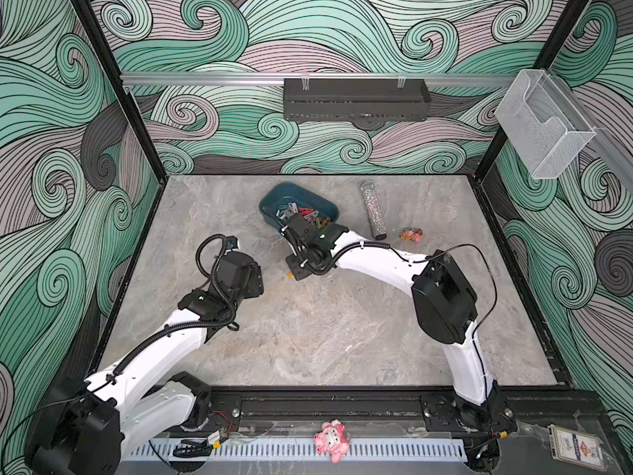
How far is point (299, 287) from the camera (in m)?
0.950
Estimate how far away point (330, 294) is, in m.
0.941
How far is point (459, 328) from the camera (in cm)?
52.7
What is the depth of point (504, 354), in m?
0.834
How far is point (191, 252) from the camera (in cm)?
103.2
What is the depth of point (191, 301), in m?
0.594
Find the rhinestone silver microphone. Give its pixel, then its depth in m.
(367, 187), 1.144 m
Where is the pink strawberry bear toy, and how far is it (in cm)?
(415, 234), 102.3 cm
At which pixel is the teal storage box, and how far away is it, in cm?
(275, 195), 110.4 cm
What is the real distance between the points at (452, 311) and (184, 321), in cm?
42.8
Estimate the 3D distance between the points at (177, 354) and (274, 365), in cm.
36.3
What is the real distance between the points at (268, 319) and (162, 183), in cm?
69.3
